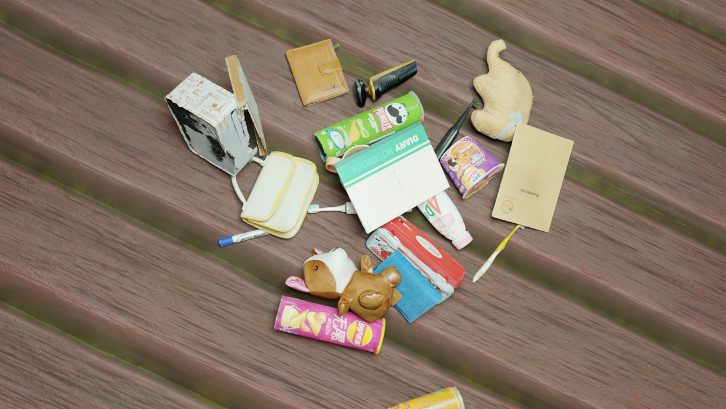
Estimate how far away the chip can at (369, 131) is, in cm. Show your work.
Opposite edges: (318, 148), (421, 104)
Real span across the view ~ 24.0 cm
Apparent span = sqrt((421 - 318)**2 + (148 - 104)**2) = 112 px
Focal length ~ 520 px
Distance from the camera = focal length * real span / apparent span = 520 * 24.0 / 112 = 111.4 cm
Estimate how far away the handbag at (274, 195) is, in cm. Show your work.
Opposite edges: (290, 154), (267, 231)
Real span across the view ~ 16.5 cm
Apparent span = sqrt((290 - 267)**2 + (231 - 154)**2) = 80 px
Distance from the camera = focal length * real span / apparent span = 520 * 16.5 / 80 = 107.2 cm
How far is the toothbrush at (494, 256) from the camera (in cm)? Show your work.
Opposite edges: (521, 225), (471, 282)
Real span across the view ~ 16.2 cm
Apparent span = sqrt((521 - 471)**2 + (282 - 225)**2) = 76 px
Distance from the camera = focal length * real span / apparent span = 520 * 16.2 / 76 = 110.8 cm
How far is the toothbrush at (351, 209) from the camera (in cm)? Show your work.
Opposite edges: (309, 208), (413, 208)
Real span across the view ~ 22.1 cm
Apparent span = 413 - 309 = 104 px
Distance from the camera = focal length * real span / apparent span = 520 * 22.1 / 104 = 110.5 cm
